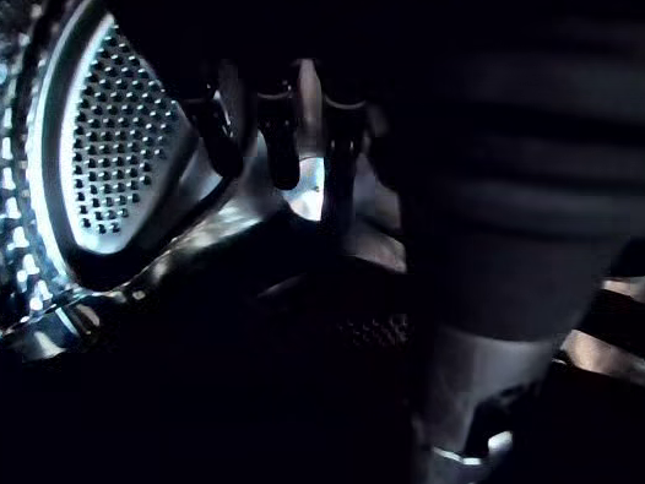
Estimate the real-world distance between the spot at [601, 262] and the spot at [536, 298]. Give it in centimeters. 1.2 centimeters.
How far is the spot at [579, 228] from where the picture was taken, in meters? 0.064 meters.
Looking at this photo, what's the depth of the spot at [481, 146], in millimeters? 46 millimeters.
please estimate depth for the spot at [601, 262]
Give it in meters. 0.061 meters.
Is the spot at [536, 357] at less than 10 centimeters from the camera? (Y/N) Y.
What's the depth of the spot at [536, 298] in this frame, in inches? 2.4 inches.
